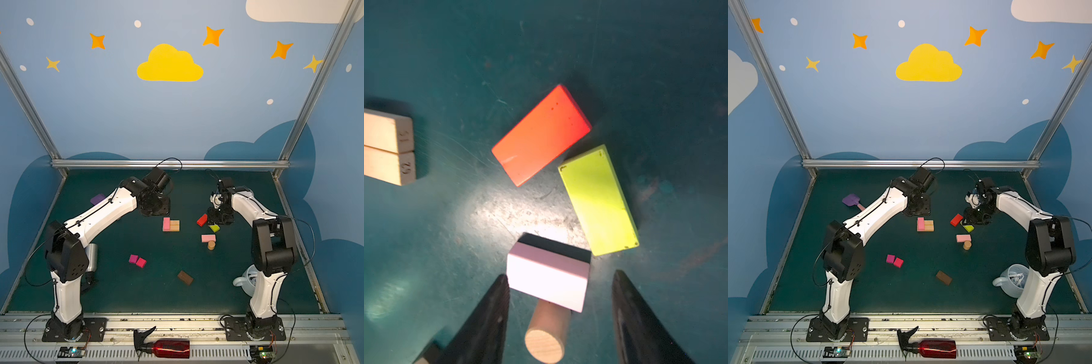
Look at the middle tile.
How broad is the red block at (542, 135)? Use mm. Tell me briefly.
Probably around 29 mm.
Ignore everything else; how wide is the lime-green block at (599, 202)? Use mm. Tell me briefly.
31 mm or so.
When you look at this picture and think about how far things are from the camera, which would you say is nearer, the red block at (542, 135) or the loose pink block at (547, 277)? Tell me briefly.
The red block is closer.
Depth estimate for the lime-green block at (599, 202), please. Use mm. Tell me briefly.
The lime-green block at (599, 202) sits about 123 mm away.
